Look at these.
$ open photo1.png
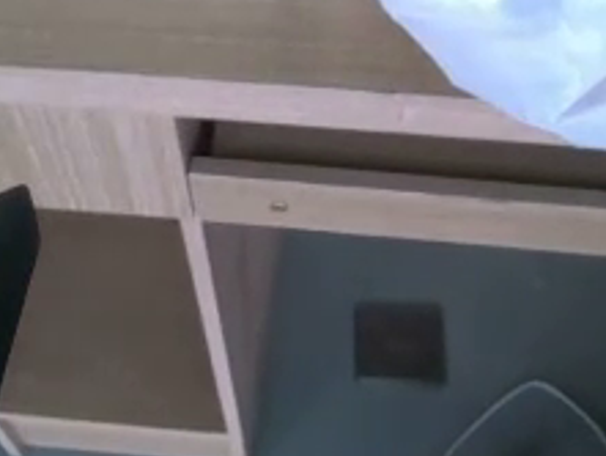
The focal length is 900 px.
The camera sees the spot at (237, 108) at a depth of 476 millimetres.
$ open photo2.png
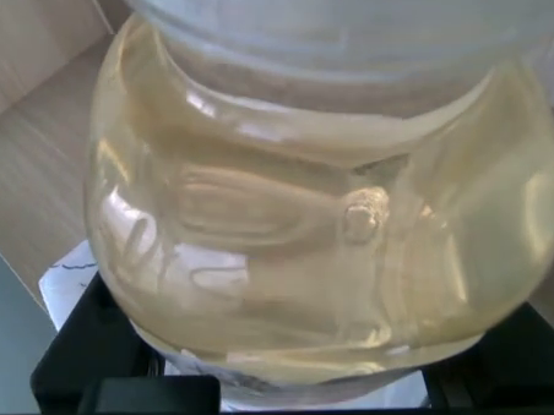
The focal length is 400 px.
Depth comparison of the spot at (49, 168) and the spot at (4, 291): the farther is the spot at (4, 291).
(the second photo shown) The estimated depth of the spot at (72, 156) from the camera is 492 millimetres.
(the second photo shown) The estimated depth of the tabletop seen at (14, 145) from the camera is 522 millimetres.
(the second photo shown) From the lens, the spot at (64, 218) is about 438 millimetres away.
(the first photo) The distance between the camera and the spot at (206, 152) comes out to 578 millimetres.
